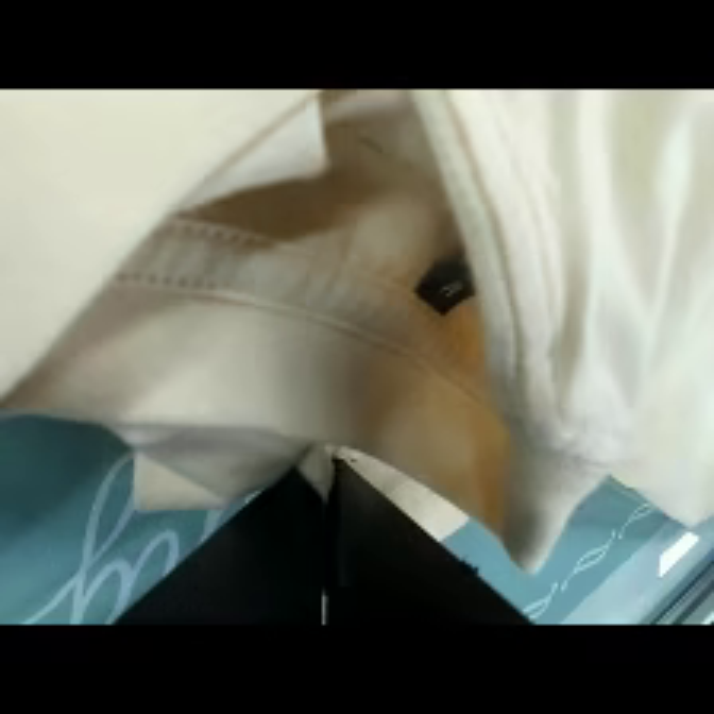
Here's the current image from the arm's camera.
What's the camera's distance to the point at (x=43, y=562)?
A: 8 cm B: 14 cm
B: 14 cm

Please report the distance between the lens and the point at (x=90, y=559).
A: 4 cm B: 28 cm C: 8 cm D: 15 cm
D: 15 cm

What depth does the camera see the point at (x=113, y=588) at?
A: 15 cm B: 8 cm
A: 15 cm

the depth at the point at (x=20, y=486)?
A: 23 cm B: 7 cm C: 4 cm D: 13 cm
D: 13 cm

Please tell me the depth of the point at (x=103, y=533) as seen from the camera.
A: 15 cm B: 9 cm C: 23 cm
A: 15 cm

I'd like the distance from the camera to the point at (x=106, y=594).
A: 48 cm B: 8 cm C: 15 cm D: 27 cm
C: 15 cm

